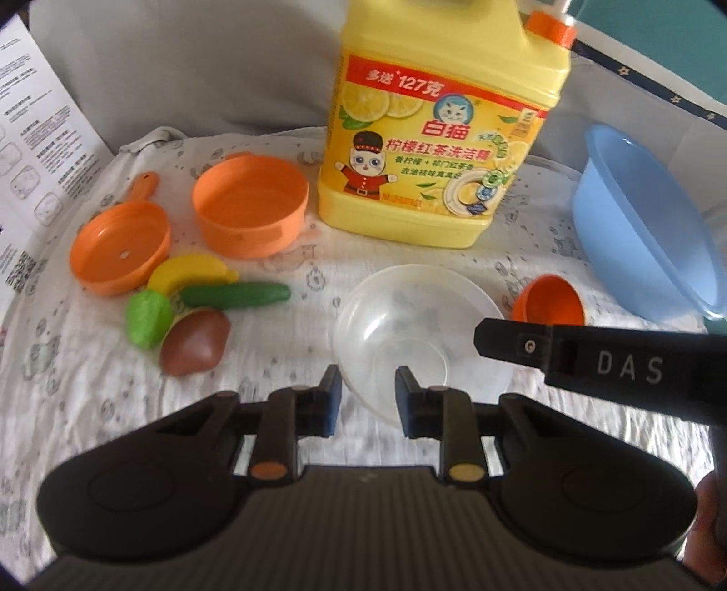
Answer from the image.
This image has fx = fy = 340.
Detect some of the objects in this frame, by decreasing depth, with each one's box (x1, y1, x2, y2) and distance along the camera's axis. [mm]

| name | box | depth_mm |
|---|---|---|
| orange cup | [192, 153, 309, 259] | 264 |
| orange cup | [511, 275, 585, 326] | 242 |
| orange toy frying pan | [70, 172, 171, 296] | 221 |
| green toy vegetable | [180, 282, 291, 310] | 216 |
| yellow toy banana | [147, 253, 239, 297] | 204 |
| brown toy vegetable | [159, 309, 230, 377] | 184 |
| yellow detergent bottle | [318, 0, 575, 248] | 182 |
| green toy vegetable | [126, 290, 174, 349] | 177 |
| clear plastic bowl | [333, 265, 512, 426] | 175 |

